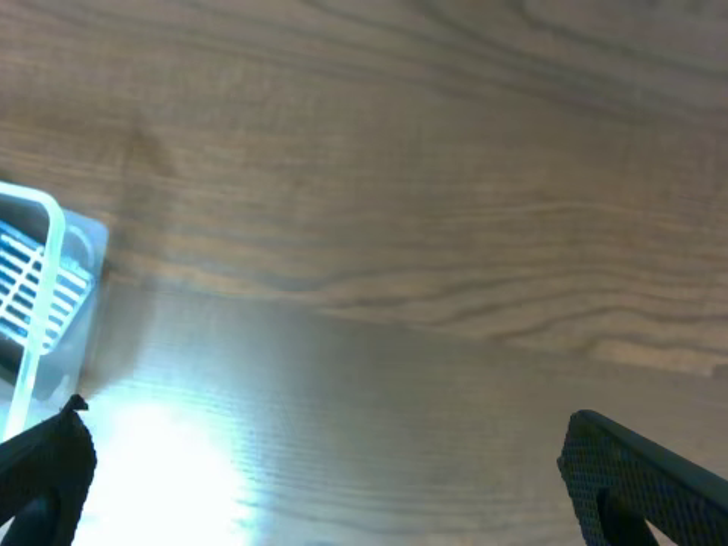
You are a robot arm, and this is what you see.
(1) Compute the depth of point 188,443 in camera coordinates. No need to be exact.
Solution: 38 centimetres.
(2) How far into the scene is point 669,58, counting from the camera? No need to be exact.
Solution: 41 centimetres.
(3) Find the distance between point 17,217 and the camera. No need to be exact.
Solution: 36 centimetres.
